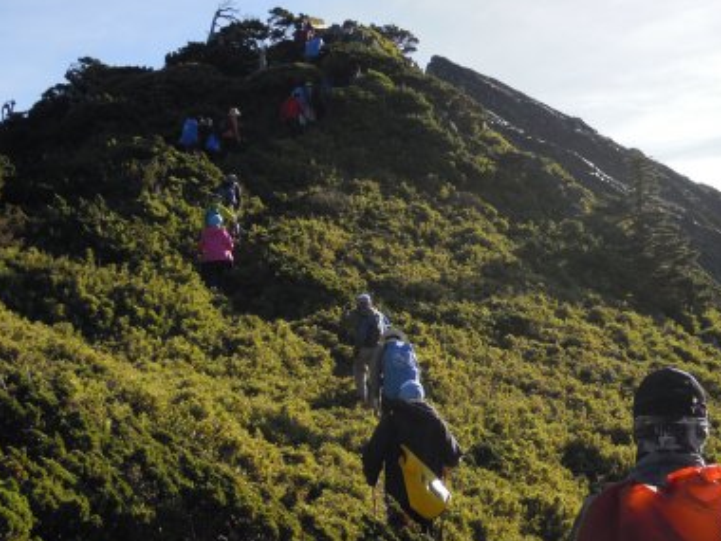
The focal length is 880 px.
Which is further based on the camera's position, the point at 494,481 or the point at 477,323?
the point at 477,323

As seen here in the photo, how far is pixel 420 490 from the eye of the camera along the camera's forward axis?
847cm

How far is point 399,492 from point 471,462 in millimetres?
4712

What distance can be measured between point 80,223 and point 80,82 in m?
21.0

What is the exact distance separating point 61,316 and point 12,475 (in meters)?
8.53

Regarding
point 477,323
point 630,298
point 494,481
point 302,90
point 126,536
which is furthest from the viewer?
point 302,90

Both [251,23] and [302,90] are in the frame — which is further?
[251,23]

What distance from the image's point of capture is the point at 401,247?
23.1 m

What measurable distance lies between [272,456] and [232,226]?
1073 cm

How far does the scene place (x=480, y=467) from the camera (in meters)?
13.1

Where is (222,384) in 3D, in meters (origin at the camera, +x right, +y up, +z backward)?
(-2.05, -1.70, -13.55)

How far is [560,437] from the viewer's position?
15.1 m

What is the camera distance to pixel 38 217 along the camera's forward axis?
19.2 m

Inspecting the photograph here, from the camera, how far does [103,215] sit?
19.3 metres

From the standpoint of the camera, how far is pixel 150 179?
22.0 m

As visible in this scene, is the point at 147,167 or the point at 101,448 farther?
the point at 147,167

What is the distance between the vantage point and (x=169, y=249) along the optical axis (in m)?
19.0

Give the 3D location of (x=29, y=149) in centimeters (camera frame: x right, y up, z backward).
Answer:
(-1033, 383, -2836)

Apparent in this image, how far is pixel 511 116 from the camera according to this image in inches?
1900

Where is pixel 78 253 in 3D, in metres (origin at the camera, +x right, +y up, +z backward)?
(-5.50, 0.35, -17.77)

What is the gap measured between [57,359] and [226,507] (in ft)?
16.2

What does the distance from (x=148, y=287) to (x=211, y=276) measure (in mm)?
2552

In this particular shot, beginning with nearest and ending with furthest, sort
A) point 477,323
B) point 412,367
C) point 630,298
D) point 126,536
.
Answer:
point 126,536 → point 412,367 → point 477,323 → point 630,298
